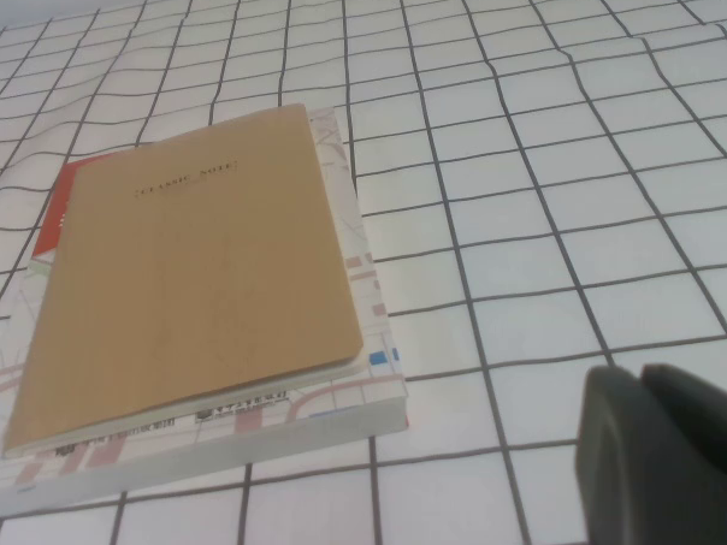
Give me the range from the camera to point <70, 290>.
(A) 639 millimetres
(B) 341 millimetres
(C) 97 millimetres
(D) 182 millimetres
B
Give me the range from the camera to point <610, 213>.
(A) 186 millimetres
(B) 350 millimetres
B
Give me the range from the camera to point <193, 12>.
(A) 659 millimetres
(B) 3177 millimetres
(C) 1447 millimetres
A
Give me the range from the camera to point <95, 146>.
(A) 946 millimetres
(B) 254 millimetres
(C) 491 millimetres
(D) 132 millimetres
C
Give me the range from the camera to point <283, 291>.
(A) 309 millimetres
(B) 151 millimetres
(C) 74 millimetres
A
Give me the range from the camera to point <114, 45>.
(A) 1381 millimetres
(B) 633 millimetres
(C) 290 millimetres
B
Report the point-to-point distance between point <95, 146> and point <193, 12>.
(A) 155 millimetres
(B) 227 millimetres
B
